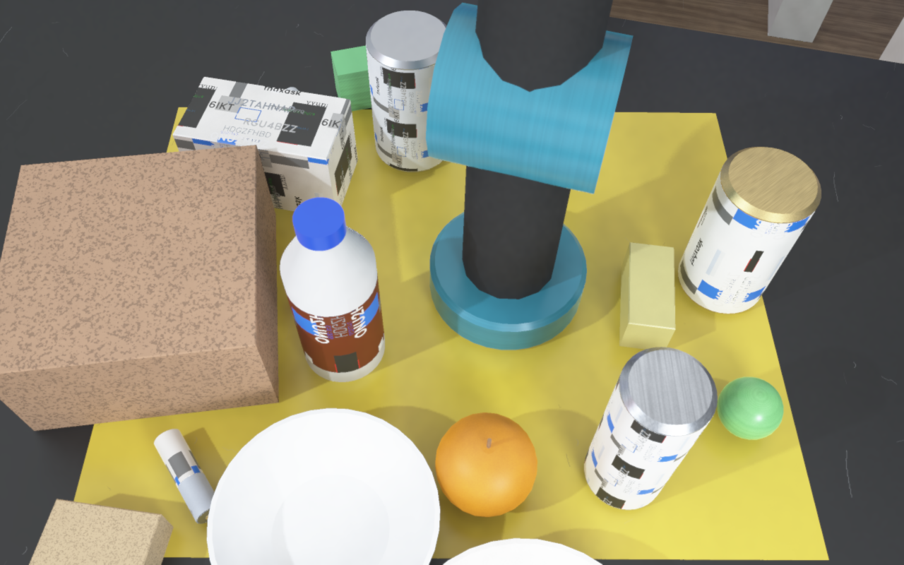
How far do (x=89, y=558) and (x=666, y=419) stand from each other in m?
0.349

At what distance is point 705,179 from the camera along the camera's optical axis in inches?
26.99

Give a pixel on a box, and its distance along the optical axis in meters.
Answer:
(281,133), 0.609 meters

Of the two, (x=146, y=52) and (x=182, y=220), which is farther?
(x=146, y=52)

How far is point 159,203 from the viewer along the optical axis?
1.818 feet

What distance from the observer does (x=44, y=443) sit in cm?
54.6

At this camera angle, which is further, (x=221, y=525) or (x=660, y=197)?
(x=660, y=197)

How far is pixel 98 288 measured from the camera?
0.515 metres

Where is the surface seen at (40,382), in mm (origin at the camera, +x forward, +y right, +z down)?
(496, -257, 62)

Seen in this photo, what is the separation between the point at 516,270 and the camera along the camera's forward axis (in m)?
0.544

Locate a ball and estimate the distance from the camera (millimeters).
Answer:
[750, 408], 525 millimeters

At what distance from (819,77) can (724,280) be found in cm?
31.0

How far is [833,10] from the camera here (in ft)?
7.276

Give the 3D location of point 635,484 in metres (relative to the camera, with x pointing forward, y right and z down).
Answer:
(0.482, 0.112, 0.123)

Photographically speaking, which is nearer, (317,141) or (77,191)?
(77,191)

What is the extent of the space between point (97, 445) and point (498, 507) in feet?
0.918

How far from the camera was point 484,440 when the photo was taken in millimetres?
488

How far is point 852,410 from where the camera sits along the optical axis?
568mm

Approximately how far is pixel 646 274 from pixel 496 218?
149 mm
